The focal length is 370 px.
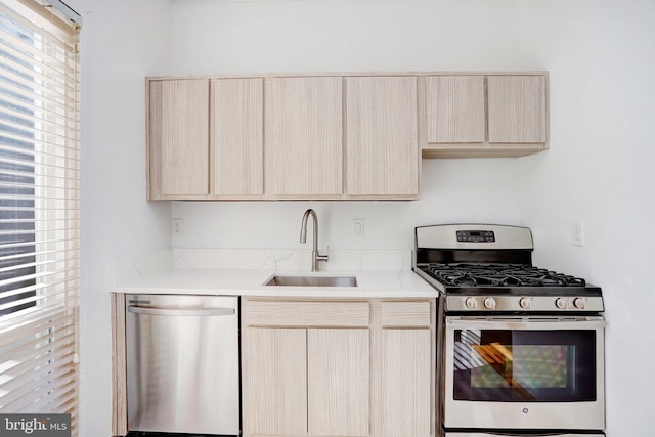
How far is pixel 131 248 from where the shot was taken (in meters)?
2.09

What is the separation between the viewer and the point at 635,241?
60.7 inches

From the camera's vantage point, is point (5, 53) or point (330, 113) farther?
point (330, 113)

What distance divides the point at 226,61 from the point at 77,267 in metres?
1.62

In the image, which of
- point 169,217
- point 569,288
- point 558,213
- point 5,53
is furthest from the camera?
point 169,217

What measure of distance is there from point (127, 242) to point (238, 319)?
773 mm

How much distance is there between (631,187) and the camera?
1551mm

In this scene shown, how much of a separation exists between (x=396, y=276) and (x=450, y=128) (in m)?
0.93

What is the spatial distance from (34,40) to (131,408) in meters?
1.77

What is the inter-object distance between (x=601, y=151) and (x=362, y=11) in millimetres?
1702

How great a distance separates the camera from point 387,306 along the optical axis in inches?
73.5

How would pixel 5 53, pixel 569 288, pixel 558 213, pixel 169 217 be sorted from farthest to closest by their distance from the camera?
pixel 169 217 > pixel 558 213 > pixel 569 288 > pixel 5 53

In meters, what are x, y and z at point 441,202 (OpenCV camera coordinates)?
(0.77, -0.11, 2.50)

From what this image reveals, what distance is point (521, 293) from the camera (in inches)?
69.9

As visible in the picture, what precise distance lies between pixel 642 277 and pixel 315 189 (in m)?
1.56

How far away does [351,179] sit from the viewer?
2.18m

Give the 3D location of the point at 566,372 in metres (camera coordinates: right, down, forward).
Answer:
(1.14, 0.73, 1.77)

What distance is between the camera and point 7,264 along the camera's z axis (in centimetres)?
139

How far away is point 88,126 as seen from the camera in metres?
1.76

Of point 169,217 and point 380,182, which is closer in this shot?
point 380,182

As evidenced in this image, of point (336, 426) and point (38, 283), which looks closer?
point (38, 283)

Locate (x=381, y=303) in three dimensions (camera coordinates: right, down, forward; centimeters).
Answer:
(27, 43, 188)

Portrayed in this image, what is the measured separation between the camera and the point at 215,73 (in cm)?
255
